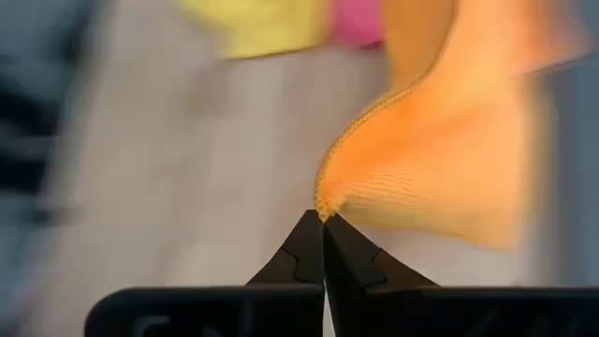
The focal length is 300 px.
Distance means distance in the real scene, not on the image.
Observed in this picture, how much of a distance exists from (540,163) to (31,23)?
817 mm

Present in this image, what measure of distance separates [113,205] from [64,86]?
7.90 inches

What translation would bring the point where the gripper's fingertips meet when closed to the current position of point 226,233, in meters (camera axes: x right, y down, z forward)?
(-0.114, 0.073, 0.324)

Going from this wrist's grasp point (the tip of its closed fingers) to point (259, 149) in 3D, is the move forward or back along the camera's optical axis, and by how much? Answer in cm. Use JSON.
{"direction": "forward", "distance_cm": 34.7}

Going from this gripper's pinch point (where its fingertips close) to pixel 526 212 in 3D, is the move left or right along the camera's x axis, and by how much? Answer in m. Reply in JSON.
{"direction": "right", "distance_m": 0.334}

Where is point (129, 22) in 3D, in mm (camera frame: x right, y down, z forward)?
(-271, -234, 480)

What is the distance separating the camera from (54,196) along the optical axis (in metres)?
0.43

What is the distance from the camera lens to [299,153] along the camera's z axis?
45.8 cm

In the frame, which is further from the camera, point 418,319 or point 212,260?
point 212,260

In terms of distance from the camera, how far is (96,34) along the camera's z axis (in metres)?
0.47

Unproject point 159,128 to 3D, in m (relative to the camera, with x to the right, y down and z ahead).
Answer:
(-0.210, -0.062, 0.454)

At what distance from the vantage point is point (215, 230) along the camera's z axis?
43.3 centimetres

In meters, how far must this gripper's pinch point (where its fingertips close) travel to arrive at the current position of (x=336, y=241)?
0.03

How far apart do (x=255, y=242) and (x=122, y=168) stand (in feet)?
0.73

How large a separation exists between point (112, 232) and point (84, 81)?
0.771 feet

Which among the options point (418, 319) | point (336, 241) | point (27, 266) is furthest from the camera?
point (27, 266)

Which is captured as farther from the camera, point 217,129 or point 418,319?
point 217,129

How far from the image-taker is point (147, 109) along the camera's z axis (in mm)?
458

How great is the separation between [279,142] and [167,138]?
0.17 meters

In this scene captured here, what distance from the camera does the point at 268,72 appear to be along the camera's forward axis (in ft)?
1.57

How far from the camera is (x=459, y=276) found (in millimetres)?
436

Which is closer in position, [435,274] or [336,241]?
[336,241]

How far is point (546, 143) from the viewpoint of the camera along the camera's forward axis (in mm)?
470

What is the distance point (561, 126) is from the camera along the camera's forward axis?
47.4 centimetres

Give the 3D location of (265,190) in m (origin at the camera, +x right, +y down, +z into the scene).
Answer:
(-0.050, 0.030, 0.446)

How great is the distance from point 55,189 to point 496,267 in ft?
2.13

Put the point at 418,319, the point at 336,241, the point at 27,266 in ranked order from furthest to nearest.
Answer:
1. the point at 27,266
2. the point at 336,241
3. the point at 418,319
